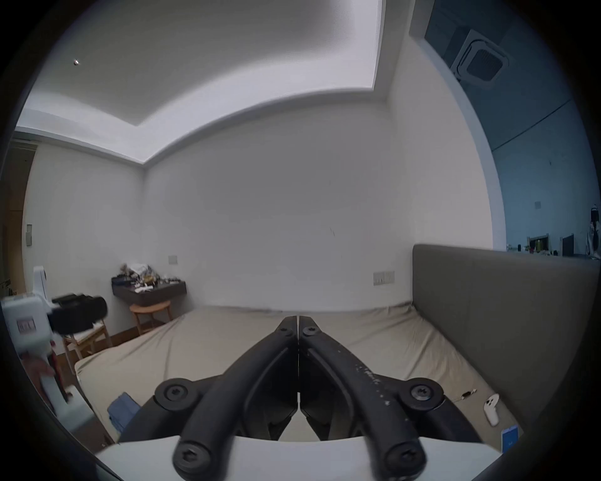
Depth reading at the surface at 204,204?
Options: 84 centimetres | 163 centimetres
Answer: 163 centimetres
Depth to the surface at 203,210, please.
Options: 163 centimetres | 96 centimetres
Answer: 163 centimetres
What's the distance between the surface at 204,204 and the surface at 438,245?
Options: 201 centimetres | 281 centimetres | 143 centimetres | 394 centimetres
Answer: 201 centimetres
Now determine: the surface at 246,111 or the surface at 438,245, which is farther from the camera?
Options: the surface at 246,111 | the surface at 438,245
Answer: the surface at 246,111
